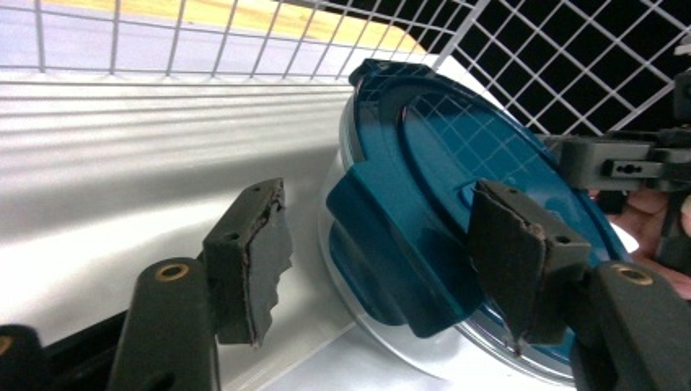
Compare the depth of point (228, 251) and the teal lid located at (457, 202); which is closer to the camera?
Point (228, 251)

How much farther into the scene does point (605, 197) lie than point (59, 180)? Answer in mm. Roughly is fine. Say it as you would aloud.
Ninety-six millimetres

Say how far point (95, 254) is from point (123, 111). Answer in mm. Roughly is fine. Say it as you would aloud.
Seventy-two millimetres

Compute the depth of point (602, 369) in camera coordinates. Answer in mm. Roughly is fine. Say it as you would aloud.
Sixty millimetres

